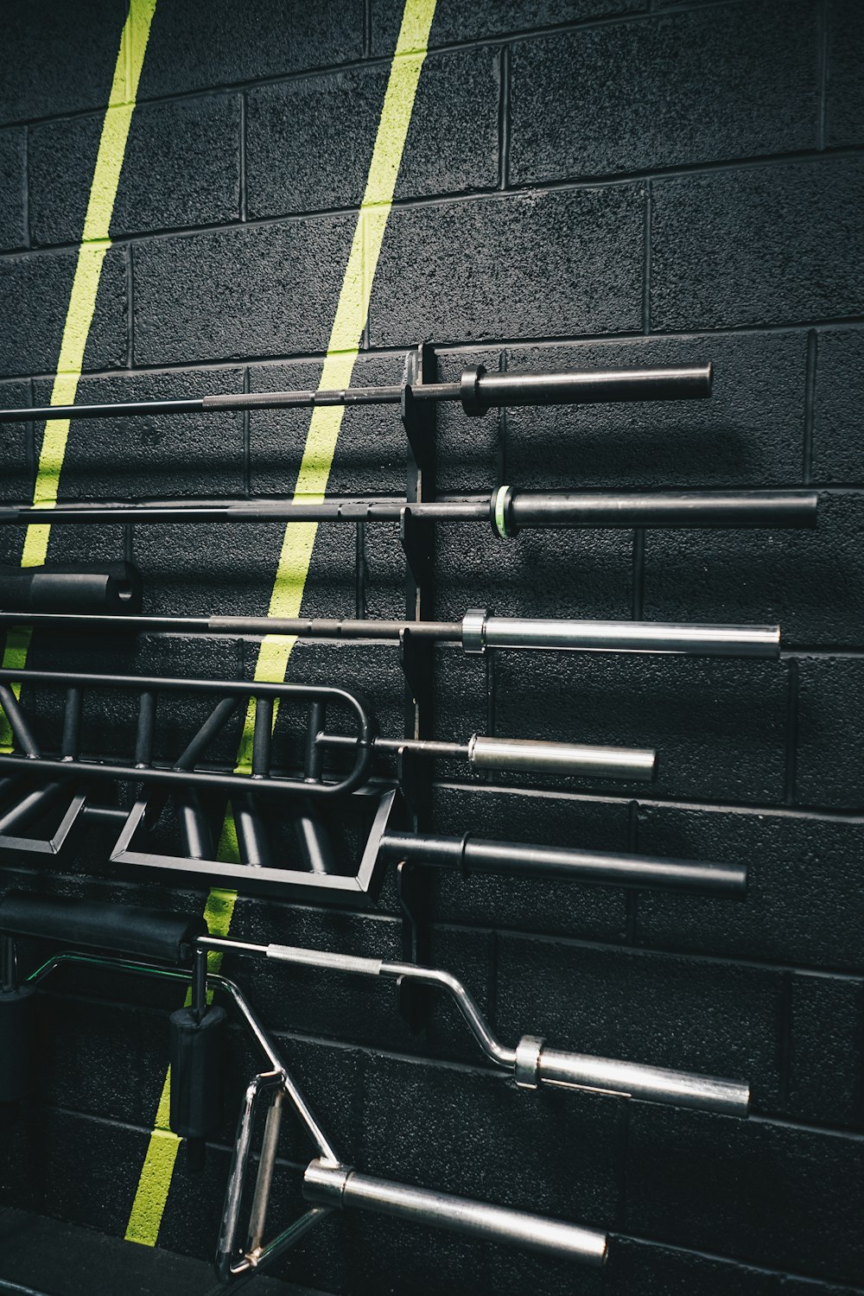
1. I'm about to grab the cinder block located at column 666, row 429. How wide is it? Roughly is fine.
roughly 0.4 m
2. What's the distance from my viewpoint to the cinder block located at column 666, row 429? Roughly is fine.
Maybe 1.5 m.
